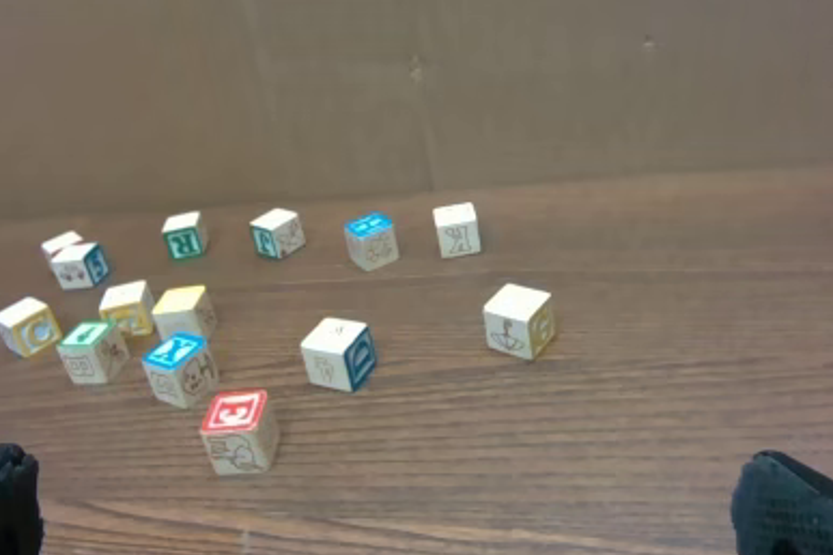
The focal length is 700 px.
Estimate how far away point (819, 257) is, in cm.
44.2
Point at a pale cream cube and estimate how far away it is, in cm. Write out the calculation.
Pixel: (181, 315)
Edge pixels: (153, 311), (214, 311)
Size in pixels = 214 − 153 = 61 px
Real size ≈ 4.0 cm
Distance from the camera = focal length × real size ÷ size in pixels = 700 × 4.0 ÷ 61 = 45.9 cm
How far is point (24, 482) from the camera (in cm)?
8.9
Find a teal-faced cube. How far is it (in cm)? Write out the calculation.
Pixel: (181, 371)
Edge pixels: (166, 341), (197, 402)
Size in pixels = √((197 − 166)² + (402 − 341)²) = 68 px
Real size ≈ 4.2 cm
Distance from the camera = focal length × real size ÷ size in pixels = 700 × 4.2 ÷ 68 = 43.2 cm
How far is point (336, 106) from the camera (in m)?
0.641
